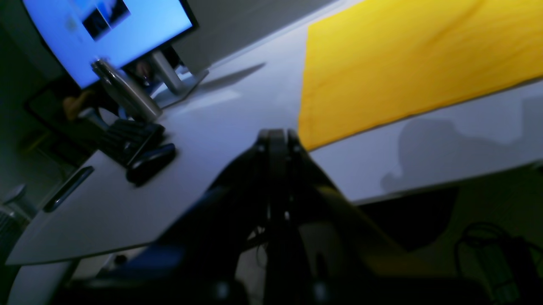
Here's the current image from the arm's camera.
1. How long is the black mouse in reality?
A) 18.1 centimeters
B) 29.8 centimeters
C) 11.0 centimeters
C)
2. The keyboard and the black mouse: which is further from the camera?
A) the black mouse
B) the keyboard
B)
